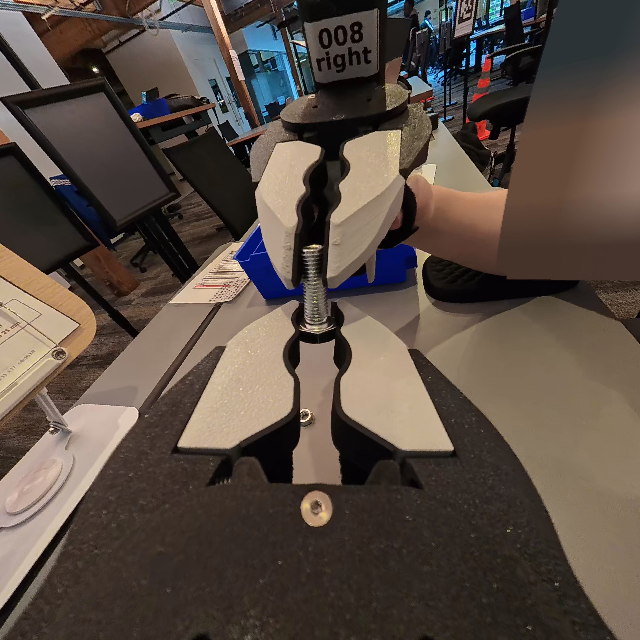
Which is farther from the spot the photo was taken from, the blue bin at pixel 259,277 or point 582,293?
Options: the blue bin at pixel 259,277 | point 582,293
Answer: the blue bin at pixel 259,277
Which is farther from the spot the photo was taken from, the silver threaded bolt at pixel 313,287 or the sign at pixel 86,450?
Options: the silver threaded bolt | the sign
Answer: the sign
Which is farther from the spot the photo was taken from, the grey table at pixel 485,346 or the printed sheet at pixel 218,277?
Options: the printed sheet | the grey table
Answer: the printed sheet
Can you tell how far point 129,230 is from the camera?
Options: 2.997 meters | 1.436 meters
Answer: 2.997 meters
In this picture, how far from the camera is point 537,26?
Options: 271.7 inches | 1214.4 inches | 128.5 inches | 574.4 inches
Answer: 128.5 inches
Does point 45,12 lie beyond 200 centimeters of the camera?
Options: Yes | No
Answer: Yes
